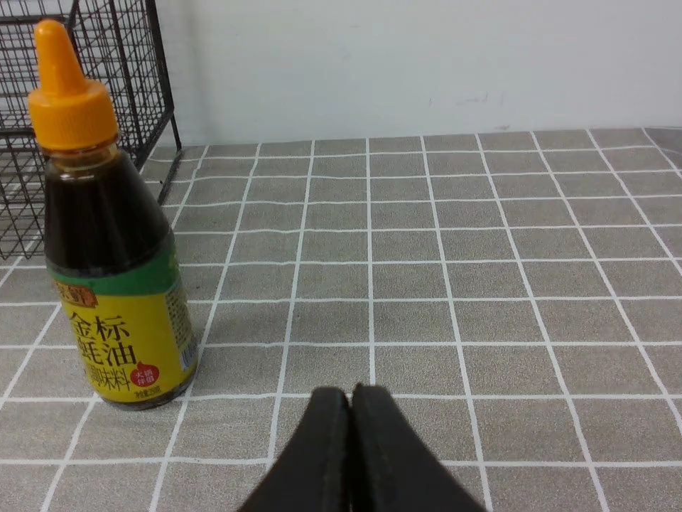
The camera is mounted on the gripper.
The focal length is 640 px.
short bottle (x, y): (113, 284)
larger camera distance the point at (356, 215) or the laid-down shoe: not in view
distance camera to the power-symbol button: no power-symbol button in this image
the point at (146, 370) behind the point at (106, 163) (depth): 1.7 inches
